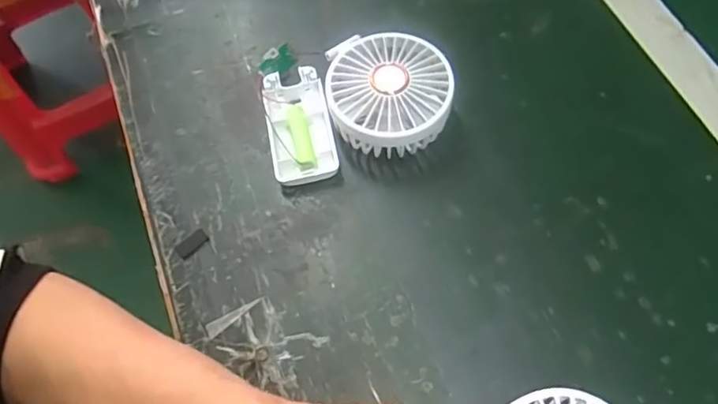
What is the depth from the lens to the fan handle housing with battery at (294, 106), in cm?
40.6
